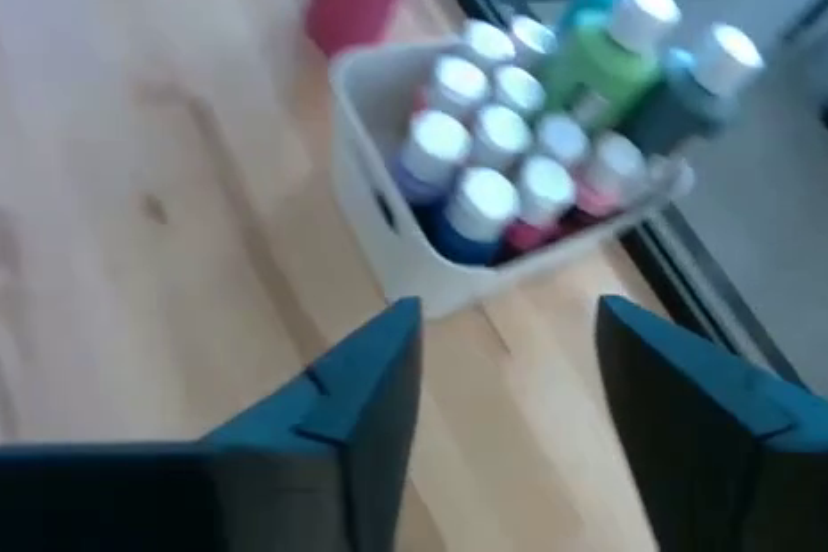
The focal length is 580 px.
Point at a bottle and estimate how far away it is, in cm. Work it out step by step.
Position in the image: (602, 70)
Edge pixels: (576, 29), (651, 83)
Size in the image = sqrt((651 - 576)**2 + (83 - 29)**2) = 92 px
True size ~ 4.6 cm
Distance = focal length * true size / size in the image = 580 * 4.6 / 92 = 29.0 cm
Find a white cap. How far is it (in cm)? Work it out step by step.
Position in the image: (729, 61)
Edge pixels: (700, 84), (746, 37)
Size in the image = sqrt((746 - 700)**2 + (84 - 37)**2) = 66 px
True size ~ 3.2 cm
Distance = focal length * true size / size in the image = 580 * 3.2 / 66 = 28.1 cm
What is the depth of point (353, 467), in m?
0.06
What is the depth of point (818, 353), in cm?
167.2
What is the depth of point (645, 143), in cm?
31.5
